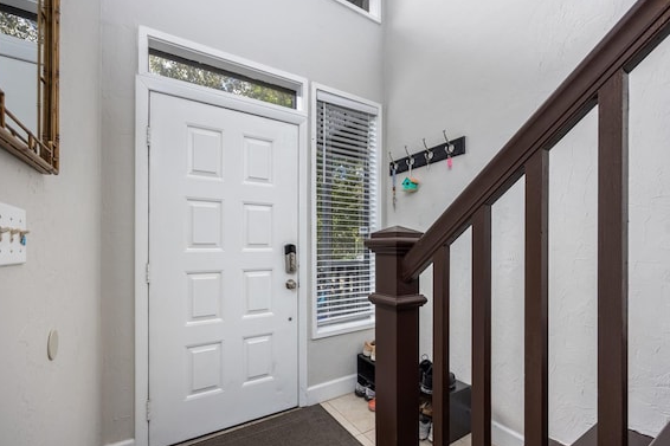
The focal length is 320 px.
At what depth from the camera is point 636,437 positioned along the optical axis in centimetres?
129

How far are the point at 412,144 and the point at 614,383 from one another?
2174 millimetres

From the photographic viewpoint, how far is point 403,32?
8.56 feet

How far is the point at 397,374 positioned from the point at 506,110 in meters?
1.70

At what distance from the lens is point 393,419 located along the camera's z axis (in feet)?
2.80

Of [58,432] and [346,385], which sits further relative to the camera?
[346,385]

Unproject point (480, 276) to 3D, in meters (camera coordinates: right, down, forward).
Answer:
(0.32, 0.12, 0.72)

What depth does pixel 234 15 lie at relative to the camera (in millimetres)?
2084

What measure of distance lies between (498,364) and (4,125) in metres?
2.26

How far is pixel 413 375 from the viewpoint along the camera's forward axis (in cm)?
88

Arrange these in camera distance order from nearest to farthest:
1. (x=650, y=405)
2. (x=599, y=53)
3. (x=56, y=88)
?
1. (x=599, y=53)
2. (x=56, y=88)
3. (x=650, y=405)

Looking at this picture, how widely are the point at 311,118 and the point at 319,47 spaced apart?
56 centimetres

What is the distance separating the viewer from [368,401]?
7.55 feet

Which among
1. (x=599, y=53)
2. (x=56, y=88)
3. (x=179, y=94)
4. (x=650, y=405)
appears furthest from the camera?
(x=179, y=94)

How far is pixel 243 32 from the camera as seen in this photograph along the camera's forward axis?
2.11 metres

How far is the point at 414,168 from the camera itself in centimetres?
246

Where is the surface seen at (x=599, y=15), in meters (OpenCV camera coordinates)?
(1.24, -0.97, 1.54)

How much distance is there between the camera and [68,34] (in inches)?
43.6

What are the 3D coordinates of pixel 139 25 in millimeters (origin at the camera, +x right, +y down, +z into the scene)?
(-1094, -1101, 1777)

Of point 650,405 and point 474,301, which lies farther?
point 650,405

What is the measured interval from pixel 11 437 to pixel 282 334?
1603 millimetres

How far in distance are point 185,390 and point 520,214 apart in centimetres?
217

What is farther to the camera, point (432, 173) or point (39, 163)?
point (432, 173)
